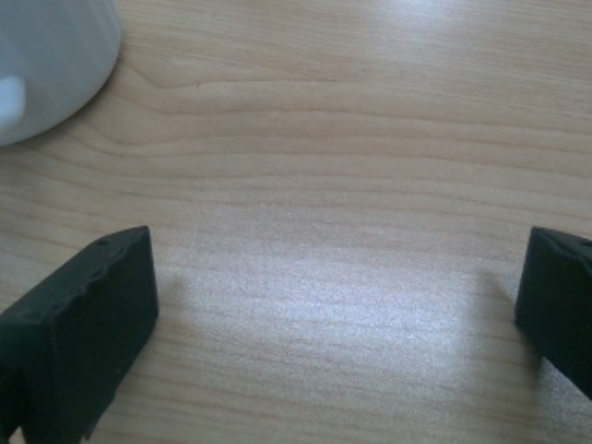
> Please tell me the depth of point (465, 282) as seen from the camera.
104mm, roughly.
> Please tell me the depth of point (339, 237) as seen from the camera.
110mm, roughly.
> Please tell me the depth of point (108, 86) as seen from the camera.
136mm, roughly.
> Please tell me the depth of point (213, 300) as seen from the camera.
102mm, roughly.
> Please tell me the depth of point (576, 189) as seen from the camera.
116mm, roughly.
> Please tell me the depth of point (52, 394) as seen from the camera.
57mm, roughly.
